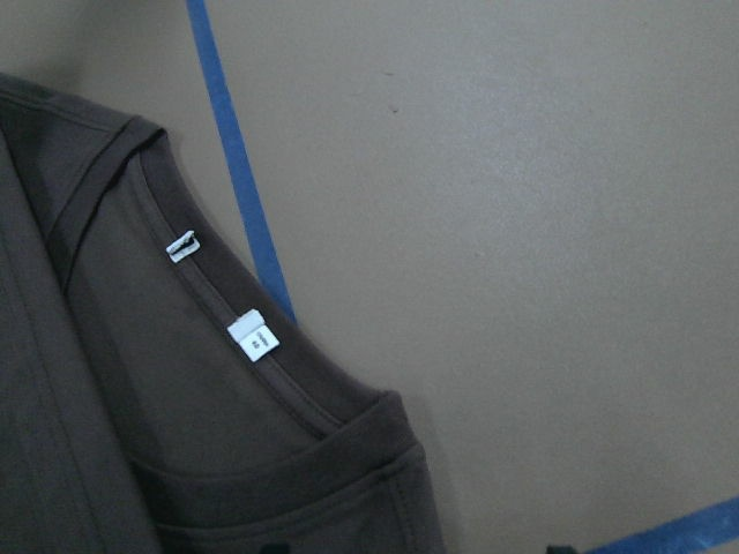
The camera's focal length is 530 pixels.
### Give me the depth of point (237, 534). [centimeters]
18.1 cm.

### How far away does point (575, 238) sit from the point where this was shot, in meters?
0.197 m.

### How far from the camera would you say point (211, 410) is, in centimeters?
20.1 cm.

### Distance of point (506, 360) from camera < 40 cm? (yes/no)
Yes.

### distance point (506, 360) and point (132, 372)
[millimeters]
145 mm.

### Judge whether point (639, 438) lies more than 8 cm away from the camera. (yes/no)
Yes.

